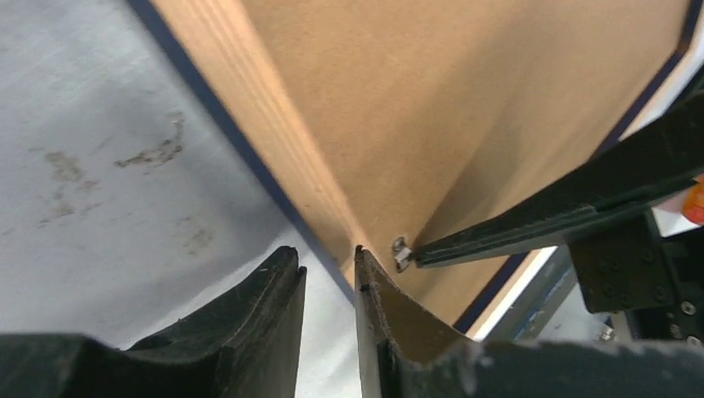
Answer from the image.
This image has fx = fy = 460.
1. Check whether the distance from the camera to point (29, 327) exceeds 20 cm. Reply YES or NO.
NO
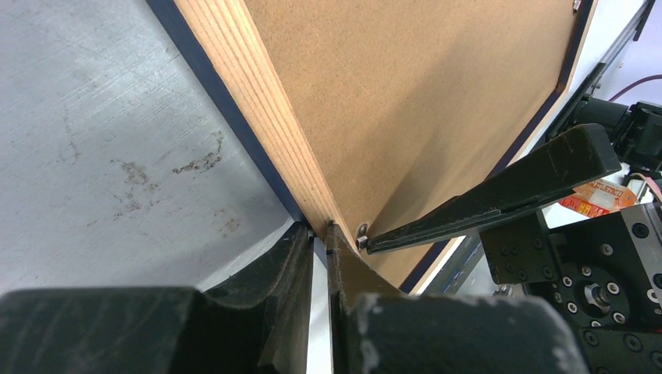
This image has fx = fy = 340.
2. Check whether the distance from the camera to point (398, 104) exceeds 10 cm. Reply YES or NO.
YES
